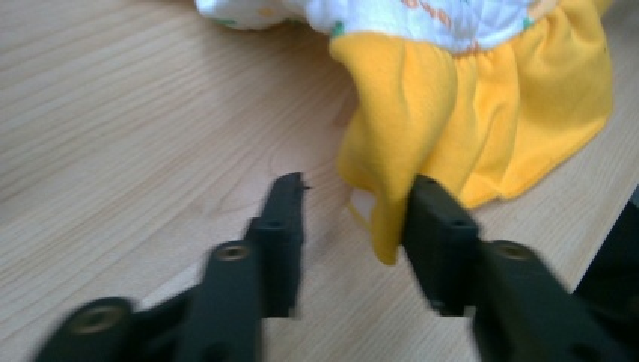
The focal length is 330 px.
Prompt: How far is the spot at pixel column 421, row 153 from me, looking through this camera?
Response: 8.8 centimeters

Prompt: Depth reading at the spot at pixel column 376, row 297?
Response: 13.2 centimeters

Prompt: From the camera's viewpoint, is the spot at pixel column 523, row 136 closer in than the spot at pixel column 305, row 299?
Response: no

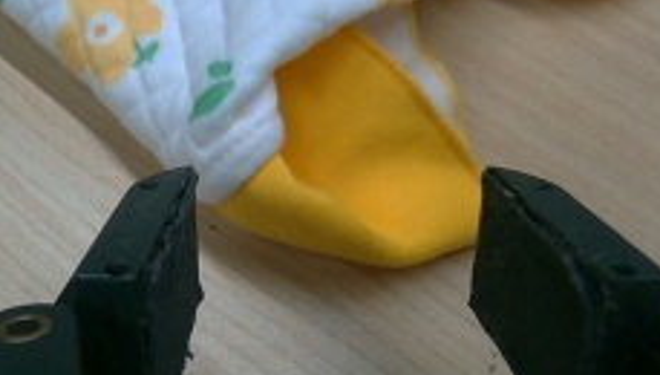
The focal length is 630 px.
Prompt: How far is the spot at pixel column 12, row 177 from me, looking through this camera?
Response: 14.9 centimeters

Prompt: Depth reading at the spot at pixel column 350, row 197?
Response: 14.3 centimeters

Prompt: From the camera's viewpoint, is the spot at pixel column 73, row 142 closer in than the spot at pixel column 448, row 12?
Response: yes

